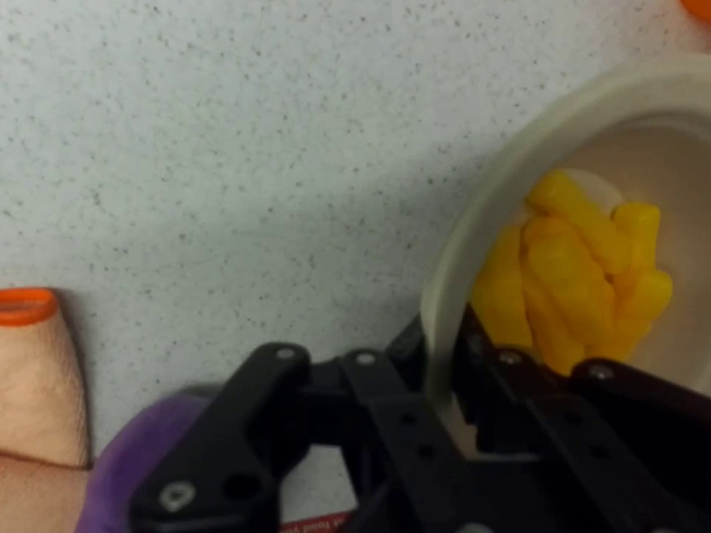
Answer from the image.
Q1. How far into the scene is pixel (x=492, y=112), counting from the camera?
A1. 22.0 cm

Q2. How far into the scene is pixel (x=129, y=409), counting from the camera?
A2. 23.2 cm

Q3. How far into the scene is pixel (x=129, y=275), counting from the camera?
A3. 21.0 cm

Q4. How far into the scene is pixel (x=378, y=44), counting from the camera?
A4. 20.0 cm

Q5. How far into the scene is pixel (x=604, y=146), counting from the camera?
A5. 17.4 cm

